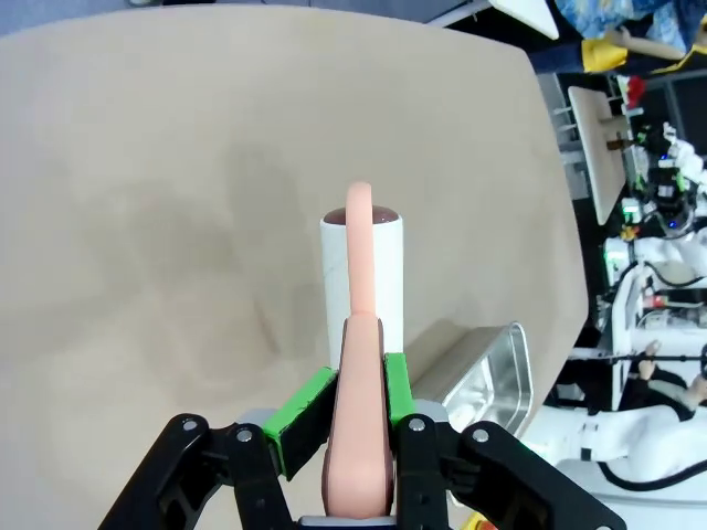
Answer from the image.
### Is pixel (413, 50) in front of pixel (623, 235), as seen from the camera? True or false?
True

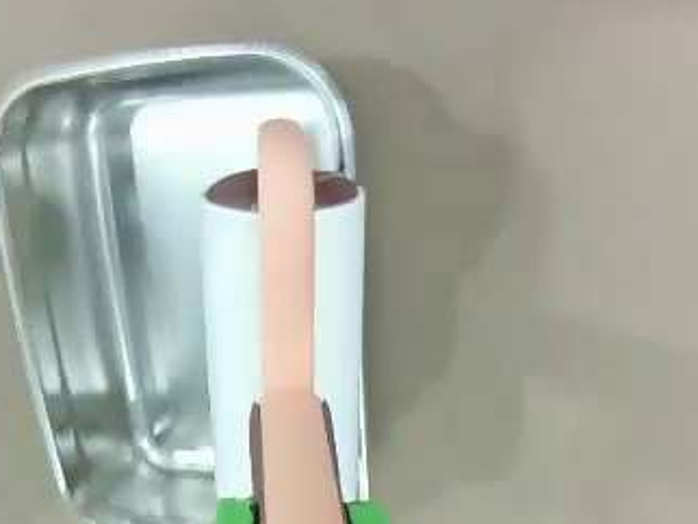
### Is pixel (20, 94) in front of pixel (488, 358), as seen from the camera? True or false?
True

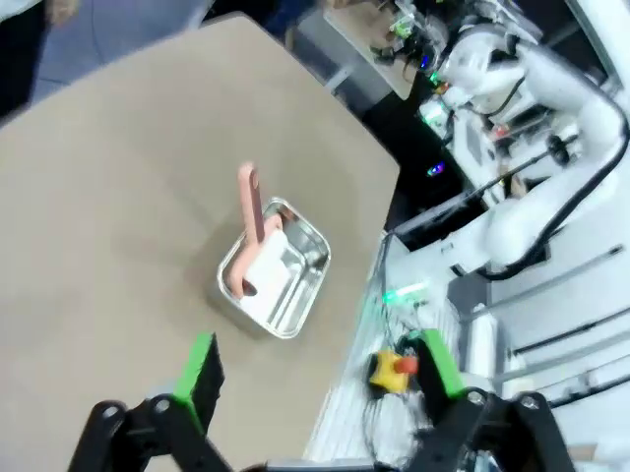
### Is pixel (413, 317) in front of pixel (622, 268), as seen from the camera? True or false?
True

